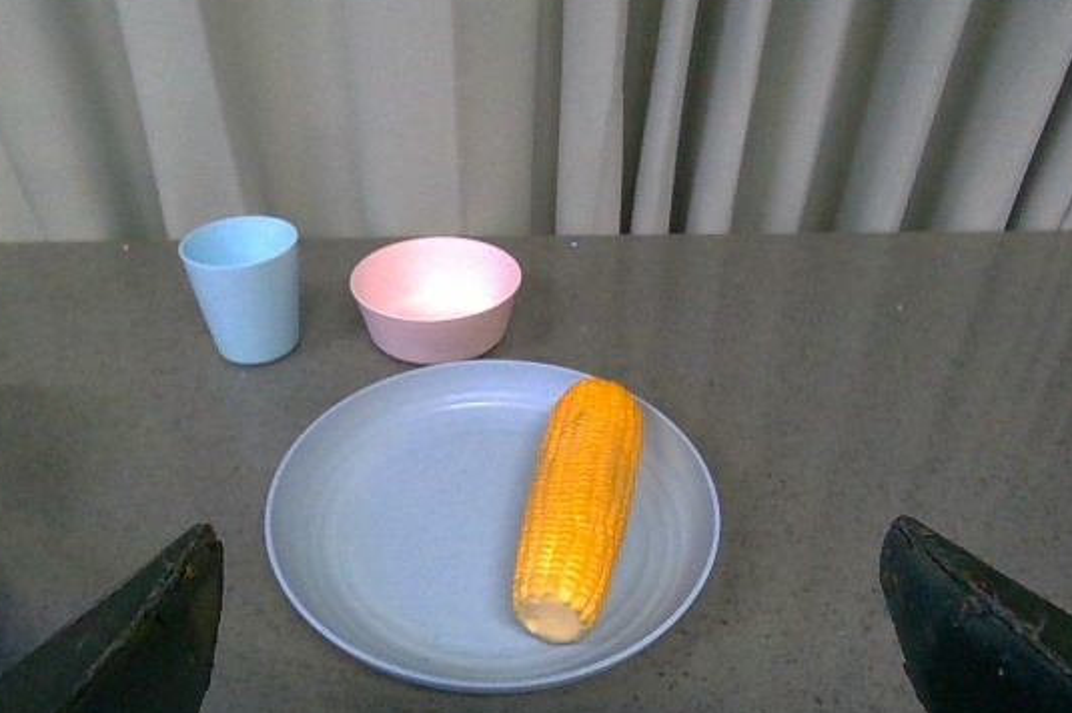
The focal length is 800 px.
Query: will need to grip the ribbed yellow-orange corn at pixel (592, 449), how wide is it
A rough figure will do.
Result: It measures about 2 inches.
